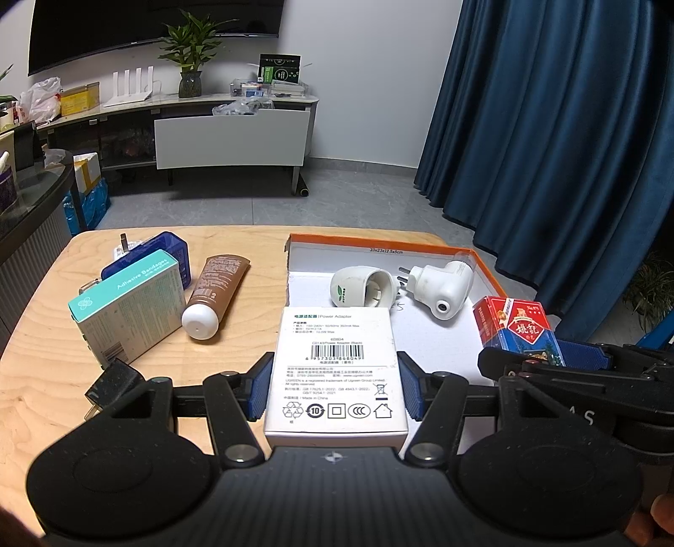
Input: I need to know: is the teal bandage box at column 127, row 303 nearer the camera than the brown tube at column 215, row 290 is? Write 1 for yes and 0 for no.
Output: 1
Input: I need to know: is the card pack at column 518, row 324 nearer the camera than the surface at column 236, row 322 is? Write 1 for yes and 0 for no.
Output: 1
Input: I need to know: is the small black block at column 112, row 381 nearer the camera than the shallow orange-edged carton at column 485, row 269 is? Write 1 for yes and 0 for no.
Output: 1
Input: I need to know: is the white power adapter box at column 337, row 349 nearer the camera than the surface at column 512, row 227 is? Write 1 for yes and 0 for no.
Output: 1
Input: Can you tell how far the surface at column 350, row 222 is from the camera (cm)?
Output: Looks like 131.6 cm.
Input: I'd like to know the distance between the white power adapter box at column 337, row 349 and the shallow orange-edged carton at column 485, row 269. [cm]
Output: It comes to 28.3 cm.
